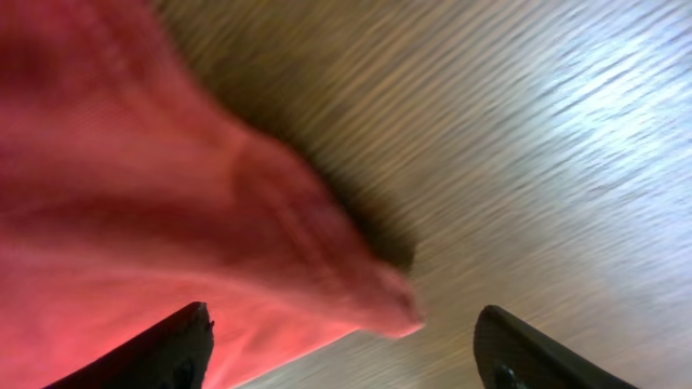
The along-axis distance from the fingertips to the cloth at (167,212) works out to 0.02 metres.
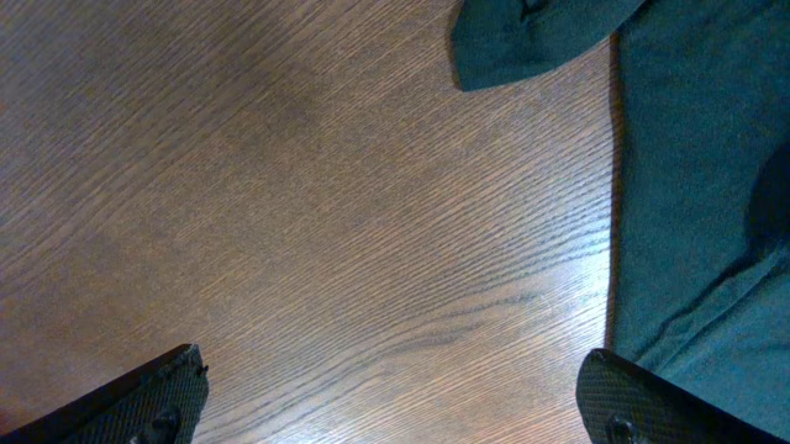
The along-axis distance from the fingertips to the dark garment at (700,327) works out to 0.10 metres.
